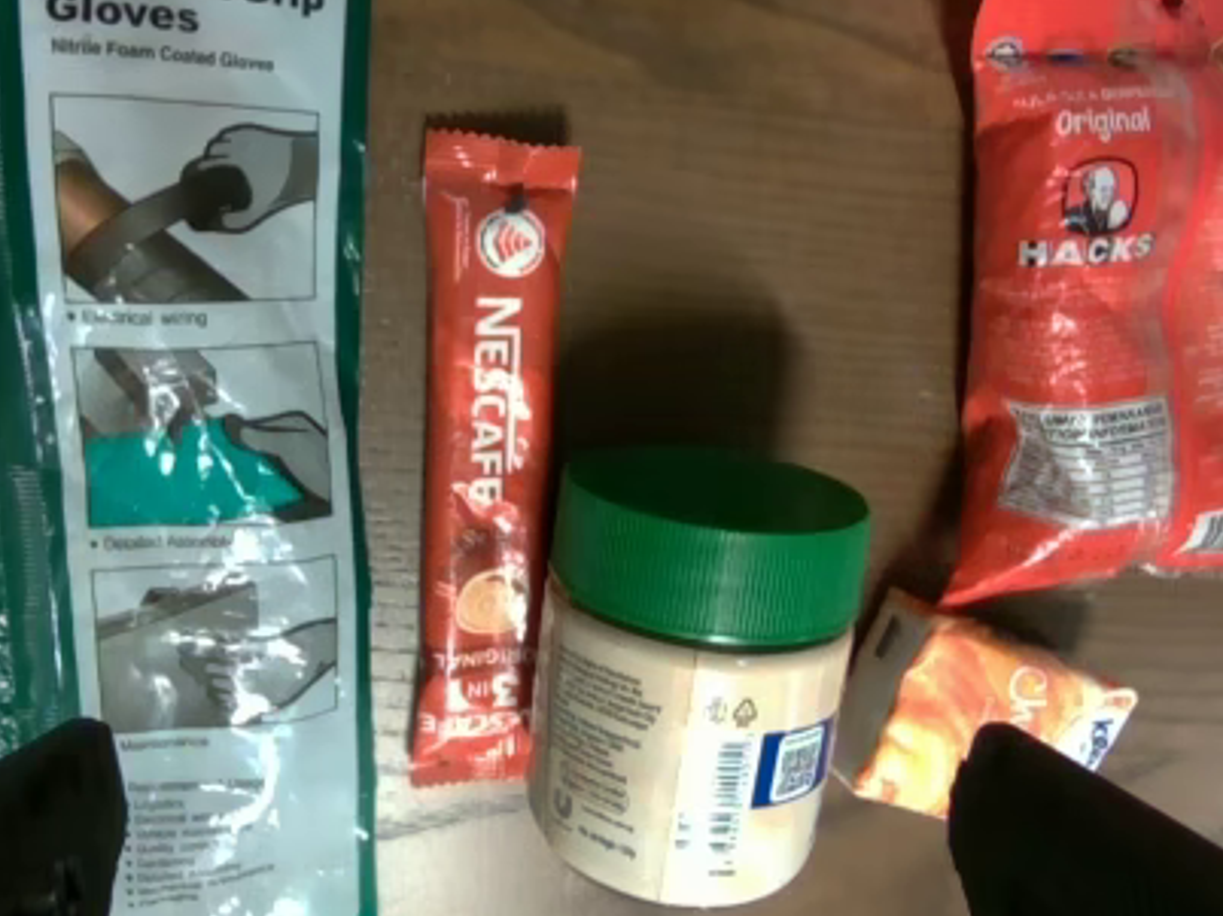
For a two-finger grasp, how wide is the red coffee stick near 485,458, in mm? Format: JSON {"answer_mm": 27}
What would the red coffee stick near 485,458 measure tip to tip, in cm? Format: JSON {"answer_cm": 15.7}
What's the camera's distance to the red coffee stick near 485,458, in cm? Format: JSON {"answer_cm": 22.2}
